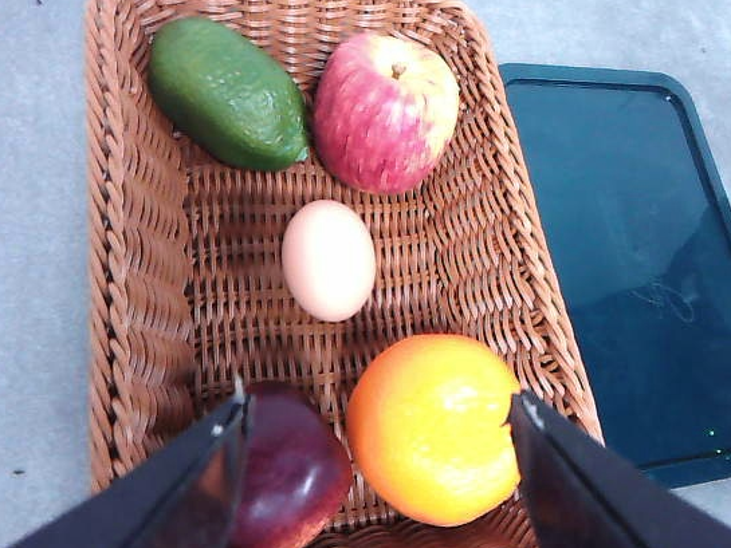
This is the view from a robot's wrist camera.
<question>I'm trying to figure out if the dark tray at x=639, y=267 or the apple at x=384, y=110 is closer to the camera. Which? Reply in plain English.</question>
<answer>Going with the apple.</answer>
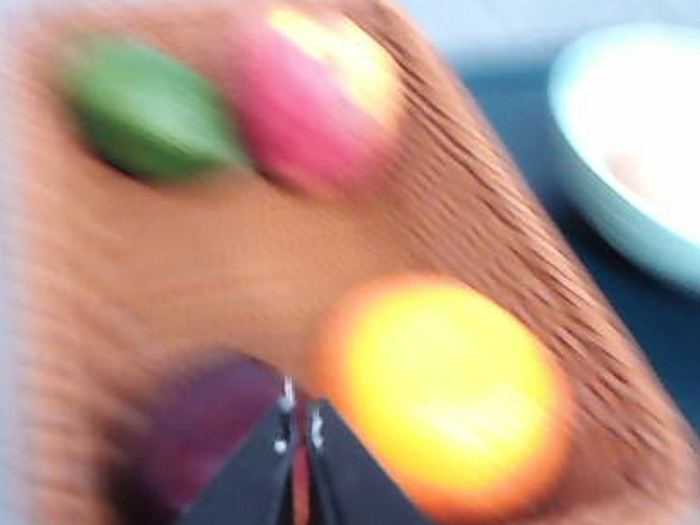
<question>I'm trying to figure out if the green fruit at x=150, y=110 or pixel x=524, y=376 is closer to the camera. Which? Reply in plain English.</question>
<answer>Going with pixel x=524, y=376.</answer>
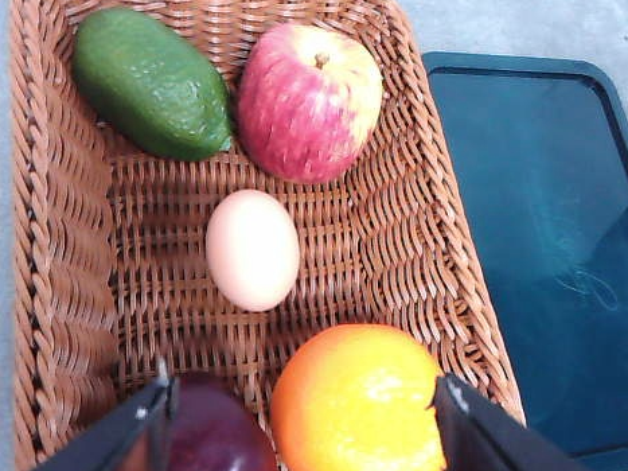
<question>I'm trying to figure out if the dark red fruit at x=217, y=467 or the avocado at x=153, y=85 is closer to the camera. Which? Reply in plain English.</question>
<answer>Going with the dark red fruit.</answer>
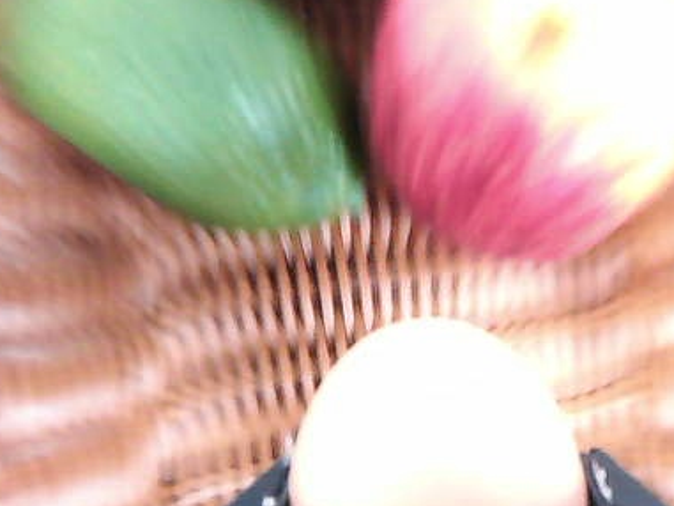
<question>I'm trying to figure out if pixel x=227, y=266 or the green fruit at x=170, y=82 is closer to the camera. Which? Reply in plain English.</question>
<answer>Going with the green fruit at x=170, y=82.</answer>
